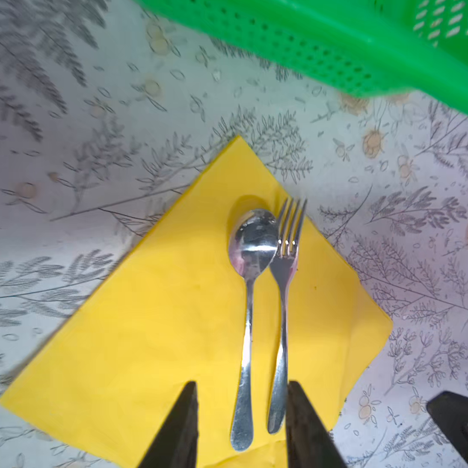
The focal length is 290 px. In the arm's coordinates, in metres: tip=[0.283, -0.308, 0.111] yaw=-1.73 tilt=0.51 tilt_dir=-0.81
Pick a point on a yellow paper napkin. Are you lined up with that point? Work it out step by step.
Yellow paper napkin: pixel (153, 334)
Going straight down, the gripper lands at: (191, 304)
Error right in the image ≈ -0.024 m
Error up in the image ≈ -0.016 m
Image right, in the arm's axes = (cos(yaw), sin(yaw)) = (cos(-1.73), sin(-1.73)) = (-0.159, -0.987)
Image up, in the arm's axes = (-sin(yaw), cos(yaw)) = (0.987, -0.159)
Move = error right × image right + error up × image up = -0.024 × (-0.159, -0.987) + (-0.016) × (0.987, -0.159) = (-0.012, 0.026) m
New position = tip + move = (0.283, -0.308) + (-0.012, 0.026) = (0.271, -0.282) m
Length of the move = √((-0.012)² + 0.026²) = 0.029 m
Lined up (within 0.02 m)? 0.029 ≥ 0.02, so no
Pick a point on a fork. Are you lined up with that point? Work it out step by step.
Fork: pixel (285, 263)
Going straight down, the gripper lands at: (191, 304)
Error right in the image ≈ 0.066 m
Error up in the image ≈ 0.022 m
Image right, in the arm's axes = (cos(yaw), sin(yaw)) = (cos(-1.73), sin(-1.73)) = (-0.159, -0.987)
Image up, in the arm's axes = (-sin(yaw), cos(yaw)) = (0.987, -0.159)
Move = error right × image right + error up × image up = 0.066 × (-0.159, -0.987) + 0.022 × (0.987, -0.159) = (0.011, -0.069) m
New position = tip + move = (0.283, -0.308) + (0.011, -0.069) = (0.294, -0.377) m
Length of the move = √(0.011² + (-0.069)²) = 0.070 m
Lined up (within 0.02 m)? 0.070 ≥ 0.02, so no
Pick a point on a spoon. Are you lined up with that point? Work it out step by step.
Spoon: pixel (253, 242)
Going straight down, the gripper lands at: (191, 304)
Error right in the image ≈ 0.035 m
Error up in the image ≈ 0.038 m
Image right, in the arm's axes = (cos(yaw), sin(yaw)) = (cos(-1.73), sin(-1.73)) = (-0.159, -0.987)
Image up, in the arm's axes = (-sin(yaw), cos(yaw)) = (0.987, -0.159)
Move = error right × image right + error up × image up = 0.035 × (-0.159, -0.987) + 0.038 × (0.987, -0.159) = (0.032, -0.041) m
New position = tip + move = (0.283, -0.308) + (0.032, -0.041) = (0.315, -0.349) m
Length of the move = √(0.032² + (-0.041)²) = 0.052 m
Lined up (within 0.02 m)? 0.052 ≥ 0.02, so no
